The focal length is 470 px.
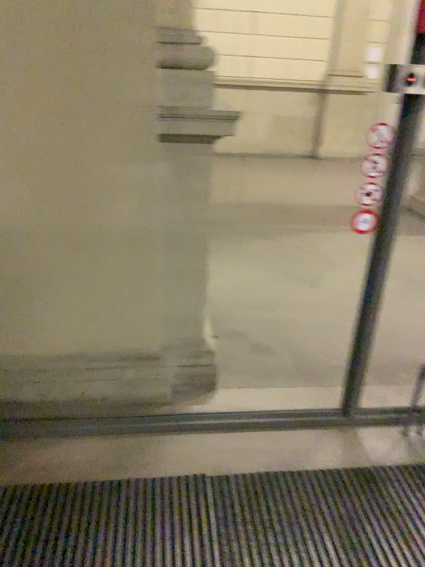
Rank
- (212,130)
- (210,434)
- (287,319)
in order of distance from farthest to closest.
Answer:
1. (287,319)
2. (210,434)
3. (212,130)

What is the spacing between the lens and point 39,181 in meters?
1.85

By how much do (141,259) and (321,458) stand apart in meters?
1.13

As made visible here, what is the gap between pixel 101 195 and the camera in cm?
190

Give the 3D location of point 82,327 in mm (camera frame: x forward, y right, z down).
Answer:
(2133, -590, 229)

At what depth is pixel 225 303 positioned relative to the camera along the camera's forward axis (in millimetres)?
3262

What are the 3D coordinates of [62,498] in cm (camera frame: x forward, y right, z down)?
(172, -55, 81)

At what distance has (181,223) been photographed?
6.76ft

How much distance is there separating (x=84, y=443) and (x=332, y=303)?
2.00m

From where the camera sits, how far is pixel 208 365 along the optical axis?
93.0 inches

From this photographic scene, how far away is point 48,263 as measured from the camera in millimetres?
1992

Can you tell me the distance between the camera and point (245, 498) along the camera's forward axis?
1.75 metres

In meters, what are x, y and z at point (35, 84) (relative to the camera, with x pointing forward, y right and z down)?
(1.71, -0.64, -0.70)

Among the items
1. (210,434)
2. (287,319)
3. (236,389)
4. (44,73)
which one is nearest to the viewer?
(44,73)

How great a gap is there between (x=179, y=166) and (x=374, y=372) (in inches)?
60.9

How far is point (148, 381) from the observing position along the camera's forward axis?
2236 millimetres

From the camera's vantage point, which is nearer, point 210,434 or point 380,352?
point 210,434

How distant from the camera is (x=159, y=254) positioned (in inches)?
81.1

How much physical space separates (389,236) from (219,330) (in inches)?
54.8

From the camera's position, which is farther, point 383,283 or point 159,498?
point 383,283

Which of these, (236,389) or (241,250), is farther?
(241,250)

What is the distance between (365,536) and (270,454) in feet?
1.54

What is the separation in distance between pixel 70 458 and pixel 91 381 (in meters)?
0.39
